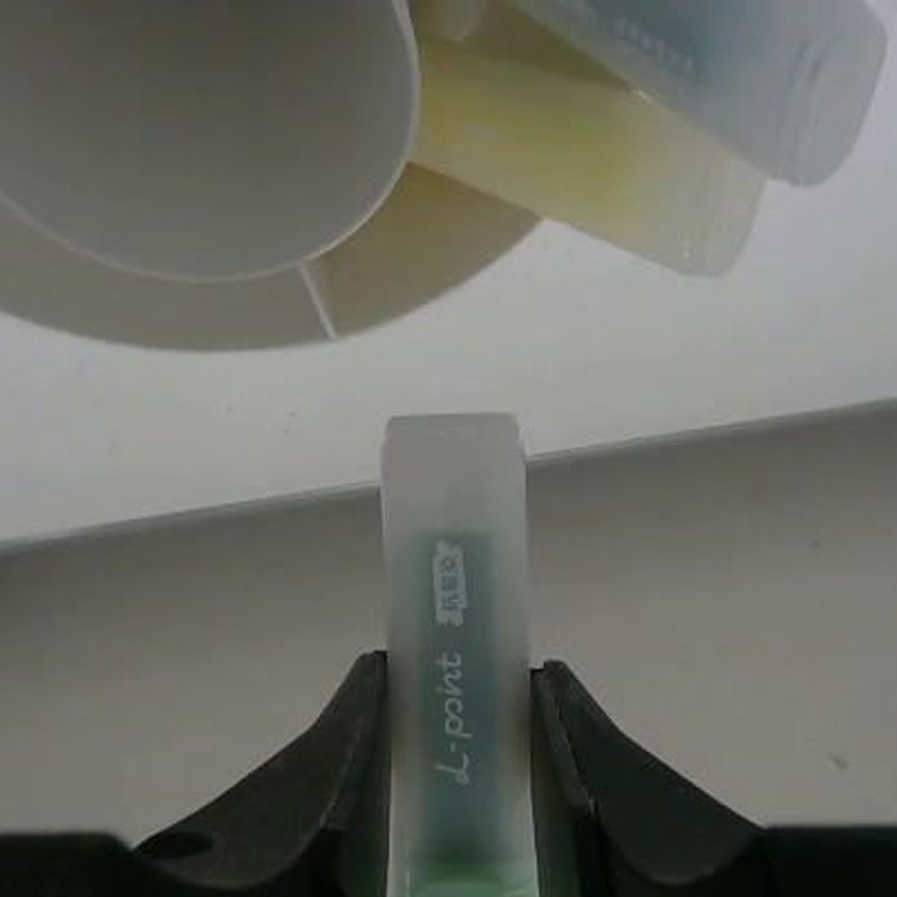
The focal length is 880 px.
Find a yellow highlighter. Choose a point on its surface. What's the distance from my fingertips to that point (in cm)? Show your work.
Where the fingertips would meet: pixel (462, 675), depth ≈ 14.9 cm
Yellow highlighter: pixel (580, 150), depth ≈ 14.7 cm
Forward = object depth - fingertip depth = 14.7 - 14.9 = -0.2 cm
Right of the fingertips ≈ 2.0 cm
Down from the fingertips ≈ -8.8 cm
Total distance = sqrt(forward^2 + right^2 + down^2) = sqrt((-0.2)^2 + 2.0^2 + (-8.8)^2) = 9.0 cm
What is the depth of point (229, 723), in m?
0.432
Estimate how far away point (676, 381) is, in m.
0.381
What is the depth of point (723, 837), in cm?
7.4
